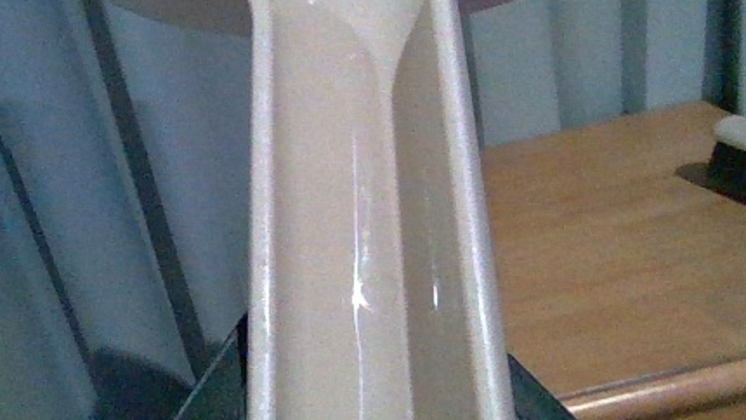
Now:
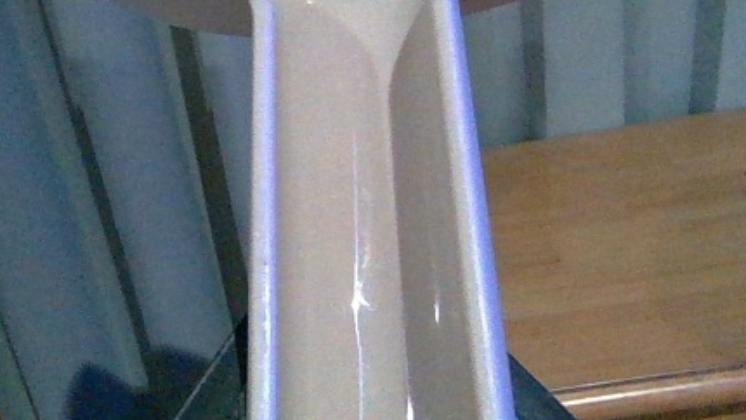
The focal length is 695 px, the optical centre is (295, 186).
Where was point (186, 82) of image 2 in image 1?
[120, 118]
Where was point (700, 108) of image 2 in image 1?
[631, 109]
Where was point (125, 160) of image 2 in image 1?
[63, 201]
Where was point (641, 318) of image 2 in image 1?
[577, 329]
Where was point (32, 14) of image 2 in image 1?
out of view
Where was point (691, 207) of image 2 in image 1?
[624, 211]
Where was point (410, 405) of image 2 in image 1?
moved
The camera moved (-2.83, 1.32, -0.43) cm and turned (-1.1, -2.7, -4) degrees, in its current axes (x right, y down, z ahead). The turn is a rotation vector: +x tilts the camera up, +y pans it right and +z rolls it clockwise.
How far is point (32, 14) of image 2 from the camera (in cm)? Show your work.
In image 1: out of view, so can't triangulate
Depth ≈ 74.9 cm
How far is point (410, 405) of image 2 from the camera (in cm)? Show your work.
In image 1: it moved, so can't triangulate
Depth ≈ 8.7 cm
